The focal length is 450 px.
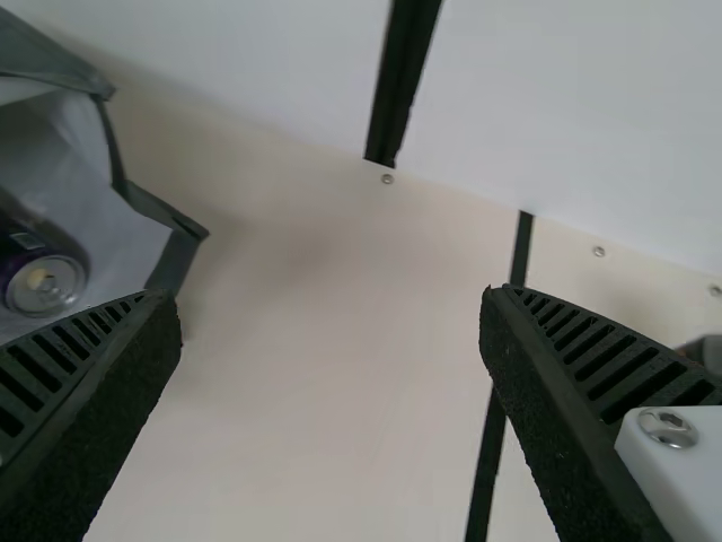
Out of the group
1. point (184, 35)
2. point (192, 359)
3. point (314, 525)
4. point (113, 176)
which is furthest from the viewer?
point (184, 35)

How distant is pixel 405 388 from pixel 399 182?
0.238 metres

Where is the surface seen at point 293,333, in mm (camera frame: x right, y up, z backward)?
(-63, -59, -412)

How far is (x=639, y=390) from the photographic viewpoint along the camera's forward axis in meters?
0.073

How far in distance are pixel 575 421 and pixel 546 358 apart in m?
0.016

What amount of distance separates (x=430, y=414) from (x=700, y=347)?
0.215 meters

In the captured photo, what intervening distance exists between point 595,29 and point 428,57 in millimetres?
133

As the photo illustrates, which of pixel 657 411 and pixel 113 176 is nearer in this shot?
pixel 657 411

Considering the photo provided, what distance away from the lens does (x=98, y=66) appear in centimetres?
52.5

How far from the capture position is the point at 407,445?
37.8 centimetres

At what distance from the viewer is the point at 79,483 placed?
2.78 inches

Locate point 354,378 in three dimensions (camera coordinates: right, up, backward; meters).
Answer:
(-0.006, -0.097, -0.399)

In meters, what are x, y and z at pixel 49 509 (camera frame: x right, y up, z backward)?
(-0.045, -0.035, -0.063)

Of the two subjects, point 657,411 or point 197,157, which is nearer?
point 657,411

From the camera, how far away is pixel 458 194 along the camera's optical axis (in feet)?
1.696

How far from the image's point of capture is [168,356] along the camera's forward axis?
0.108 m

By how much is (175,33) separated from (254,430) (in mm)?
402

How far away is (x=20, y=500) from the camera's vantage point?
0.200 feet

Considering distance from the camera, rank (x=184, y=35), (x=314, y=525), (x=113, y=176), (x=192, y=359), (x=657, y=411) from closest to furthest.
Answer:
(x=657, y=411), (x=113, y=176), (x=314, y=525), (x=192, y=359), (x=184, y=35)

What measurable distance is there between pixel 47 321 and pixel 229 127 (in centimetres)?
29.0

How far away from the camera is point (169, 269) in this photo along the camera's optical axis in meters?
0.327

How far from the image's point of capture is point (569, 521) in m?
0.068
